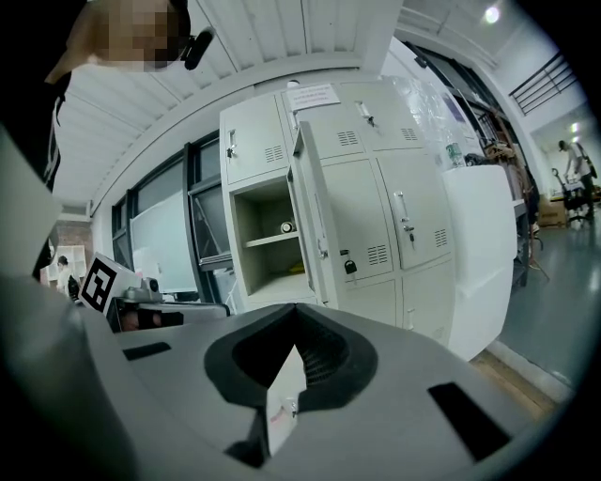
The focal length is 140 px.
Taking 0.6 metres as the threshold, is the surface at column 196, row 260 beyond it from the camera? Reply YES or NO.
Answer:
YES
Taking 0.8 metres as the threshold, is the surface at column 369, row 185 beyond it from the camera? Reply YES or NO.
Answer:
NO
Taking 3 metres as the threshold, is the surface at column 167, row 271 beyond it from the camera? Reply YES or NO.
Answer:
NO
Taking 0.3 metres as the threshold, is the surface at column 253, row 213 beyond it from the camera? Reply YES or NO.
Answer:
YES
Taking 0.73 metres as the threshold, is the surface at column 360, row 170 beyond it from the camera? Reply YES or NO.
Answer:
NO
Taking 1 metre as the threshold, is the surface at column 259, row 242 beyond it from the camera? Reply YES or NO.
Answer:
NO
